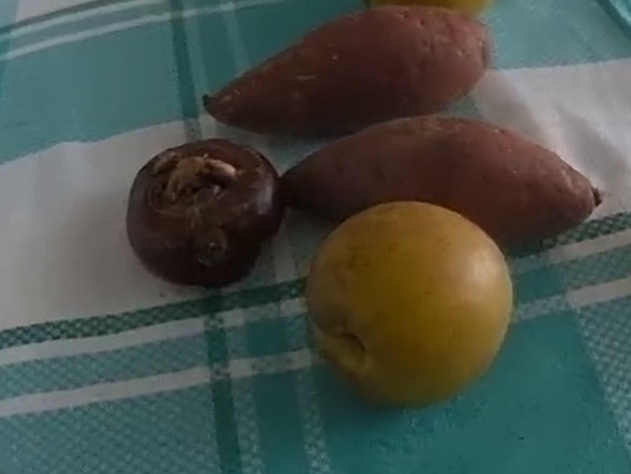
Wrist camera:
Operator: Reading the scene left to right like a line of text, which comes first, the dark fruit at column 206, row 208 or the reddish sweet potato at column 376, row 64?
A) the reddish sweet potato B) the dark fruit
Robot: B
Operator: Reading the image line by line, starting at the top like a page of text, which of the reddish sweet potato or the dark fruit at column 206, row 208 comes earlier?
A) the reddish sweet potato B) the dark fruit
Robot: A
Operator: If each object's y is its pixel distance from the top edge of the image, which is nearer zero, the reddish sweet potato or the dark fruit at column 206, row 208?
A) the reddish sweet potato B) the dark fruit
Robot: A
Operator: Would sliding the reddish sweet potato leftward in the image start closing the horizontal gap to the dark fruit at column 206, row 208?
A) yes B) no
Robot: A
